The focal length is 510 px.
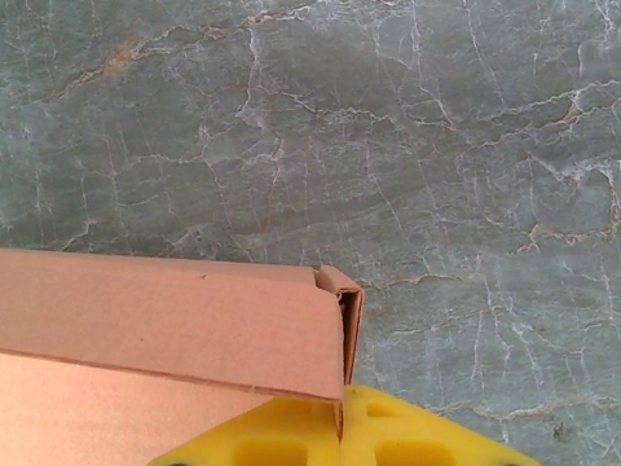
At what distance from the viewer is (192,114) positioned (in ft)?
0.73

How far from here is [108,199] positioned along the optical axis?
0.23 m

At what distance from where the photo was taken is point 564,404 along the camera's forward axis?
189 millimetres

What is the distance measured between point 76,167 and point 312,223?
108mm

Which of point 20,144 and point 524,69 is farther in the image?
point 20,144

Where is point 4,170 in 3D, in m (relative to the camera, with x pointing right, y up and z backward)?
(-0.137, 0.028, -0.234)

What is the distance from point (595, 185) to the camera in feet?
0.63

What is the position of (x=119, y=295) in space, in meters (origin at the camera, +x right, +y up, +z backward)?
(-0.039, -0.013, -0.107)

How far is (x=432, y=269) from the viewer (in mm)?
201

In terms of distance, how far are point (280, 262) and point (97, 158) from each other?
9.4cm

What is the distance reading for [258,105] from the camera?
217 mm

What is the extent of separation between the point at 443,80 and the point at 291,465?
0.17 meters

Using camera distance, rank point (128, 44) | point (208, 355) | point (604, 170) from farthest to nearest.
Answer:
point (128, 44) > point (604, 170) > point (208, 355)

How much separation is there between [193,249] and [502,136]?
0.447ft

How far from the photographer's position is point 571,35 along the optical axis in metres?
0.20

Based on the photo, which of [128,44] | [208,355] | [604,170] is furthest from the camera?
[128,44]

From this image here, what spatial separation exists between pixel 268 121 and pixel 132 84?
0.06 m

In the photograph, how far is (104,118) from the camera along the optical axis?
0.748 feet

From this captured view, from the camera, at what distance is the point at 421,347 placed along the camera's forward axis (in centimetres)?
19.9

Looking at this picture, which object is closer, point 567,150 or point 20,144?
point 567,150

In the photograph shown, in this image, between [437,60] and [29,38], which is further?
[29,38]

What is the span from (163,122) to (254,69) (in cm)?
4.6

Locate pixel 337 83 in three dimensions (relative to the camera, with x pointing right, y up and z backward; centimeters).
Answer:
(1.1, 6.3, -21.2)
